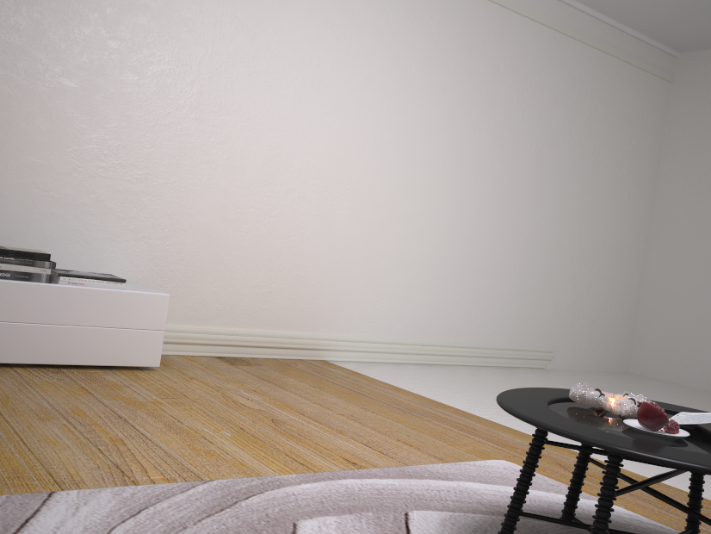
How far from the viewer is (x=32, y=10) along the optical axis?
4.09 meters

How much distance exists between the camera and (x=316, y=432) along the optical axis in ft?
10.8

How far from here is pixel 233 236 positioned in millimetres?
4912

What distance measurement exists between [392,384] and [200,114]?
2066mm

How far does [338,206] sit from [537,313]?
2.33 meters

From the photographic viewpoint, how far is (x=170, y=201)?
464cm

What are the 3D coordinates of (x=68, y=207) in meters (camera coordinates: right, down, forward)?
(-1.60, -0.33, 4.30)

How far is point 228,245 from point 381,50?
181cm

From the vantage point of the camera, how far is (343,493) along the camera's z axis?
2.49 metres

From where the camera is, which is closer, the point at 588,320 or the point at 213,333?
the point at 213,333

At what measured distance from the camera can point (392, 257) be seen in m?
5.68

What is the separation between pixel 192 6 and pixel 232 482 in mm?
3167

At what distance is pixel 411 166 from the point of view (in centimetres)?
570

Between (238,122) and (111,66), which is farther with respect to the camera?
(238,122)

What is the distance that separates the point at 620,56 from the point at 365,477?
18.3 ft

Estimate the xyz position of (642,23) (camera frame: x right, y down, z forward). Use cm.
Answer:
(260, -220, 681)

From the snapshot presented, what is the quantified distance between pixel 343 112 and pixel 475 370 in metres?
2.30

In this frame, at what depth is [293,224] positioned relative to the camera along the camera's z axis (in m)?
5.15

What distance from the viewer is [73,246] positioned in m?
4.34

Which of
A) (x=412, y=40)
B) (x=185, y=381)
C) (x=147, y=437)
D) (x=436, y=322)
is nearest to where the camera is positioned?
(x=147, y=437)

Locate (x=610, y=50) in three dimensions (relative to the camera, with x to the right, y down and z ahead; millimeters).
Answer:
(2327, -1975, 6873)

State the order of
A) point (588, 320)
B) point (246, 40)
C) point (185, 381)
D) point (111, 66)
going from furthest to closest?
point (588, 320) > point (246, 40) > point (111, 66) > point (185, 381)

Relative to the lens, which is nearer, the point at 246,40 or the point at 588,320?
the point at 246,40
